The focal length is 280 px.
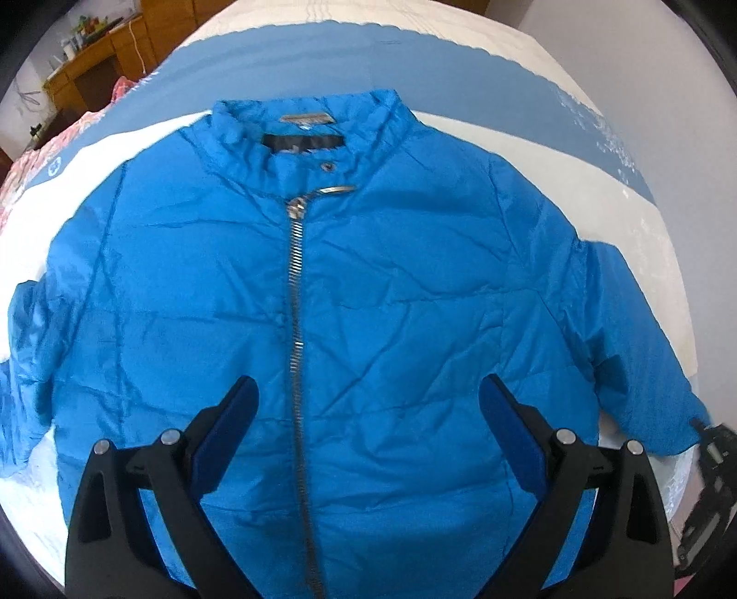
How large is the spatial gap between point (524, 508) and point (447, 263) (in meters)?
0.186

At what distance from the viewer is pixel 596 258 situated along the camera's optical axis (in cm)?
19.3

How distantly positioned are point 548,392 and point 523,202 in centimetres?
15.9

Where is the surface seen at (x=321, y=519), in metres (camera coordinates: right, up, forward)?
(-0.027, -0.126, 0.128)

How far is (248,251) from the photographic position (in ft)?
0.551

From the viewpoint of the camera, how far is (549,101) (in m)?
0.352

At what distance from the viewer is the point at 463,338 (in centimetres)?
17.3

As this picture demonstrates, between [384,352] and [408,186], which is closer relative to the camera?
[384,352]

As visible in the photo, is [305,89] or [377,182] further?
[305,89]

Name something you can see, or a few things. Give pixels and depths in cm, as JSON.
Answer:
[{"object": "bright blue zipped jacket", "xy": [392, 286], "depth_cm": 17.6}]

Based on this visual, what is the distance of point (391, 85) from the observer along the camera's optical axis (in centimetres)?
26.9

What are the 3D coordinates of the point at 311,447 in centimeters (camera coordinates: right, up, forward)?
(-3.2, -8.1, 14.3)

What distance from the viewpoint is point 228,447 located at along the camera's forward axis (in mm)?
78

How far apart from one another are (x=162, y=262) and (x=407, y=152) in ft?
0.672

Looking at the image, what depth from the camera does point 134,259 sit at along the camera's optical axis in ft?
0.499

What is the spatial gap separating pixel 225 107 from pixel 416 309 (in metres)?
0.245

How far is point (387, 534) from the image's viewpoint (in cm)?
12.7

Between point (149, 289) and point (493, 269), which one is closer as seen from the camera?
point (149, 289)
